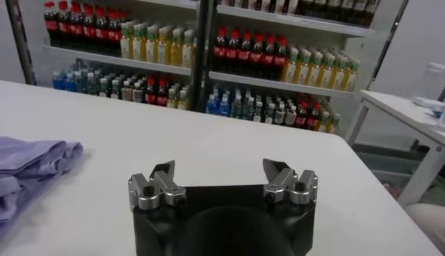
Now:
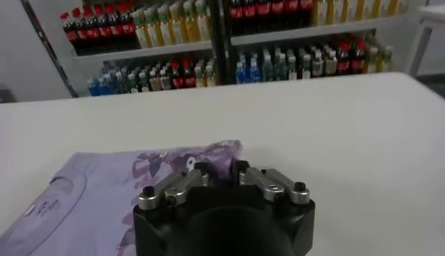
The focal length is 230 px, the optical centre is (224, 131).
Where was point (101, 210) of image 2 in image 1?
[62, 201]
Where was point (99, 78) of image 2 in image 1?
[67, 73]
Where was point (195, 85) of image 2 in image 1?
[165, 105]
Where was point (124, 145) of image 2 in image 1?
[94, 145]
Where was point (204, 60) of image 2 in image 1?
[180, 84]
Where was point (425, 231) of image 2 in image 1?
out of view
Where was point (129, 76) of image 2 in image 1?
[101, 80]
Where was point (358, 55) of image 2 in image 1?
[313, 114]
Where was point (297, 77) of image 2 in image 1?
[261, 121]
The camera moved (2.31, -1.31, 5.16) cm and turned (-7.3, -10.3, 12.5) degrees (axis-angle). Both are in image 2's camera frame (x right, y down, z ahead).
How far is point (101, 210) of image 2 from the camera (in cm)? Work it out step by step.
In image 1: (62, 201)
Lens distortion: small
With the camera's turn undone = (62, 201) rotated by (7.3, 10.3, -12.5) degrees = (135, 190)
Disparity in x = 135 - 101 = 34 px
Pixels from centre = 135 - 224 = -89 px
Depth = (focal length * move right - pixels from centre * move ahead) / disparity = (230 * 2.31 - (-89) * 5.16) / 34 = (531.3 - (-459.24)) / 34 = 990.54 / 34 = 29.1 cm
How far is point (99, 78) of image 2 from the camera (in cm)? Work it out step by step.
In image 1: (67, 73)
Lens distortion: small
With the camera's turn undone = (67, 73) rotated by (7.3, 10.3, -12.5) degrees = (107, 78)
Disparity in x = 107 - 99 = 8 px, too small to triangulate
Estimated depth: about 147.9 cm
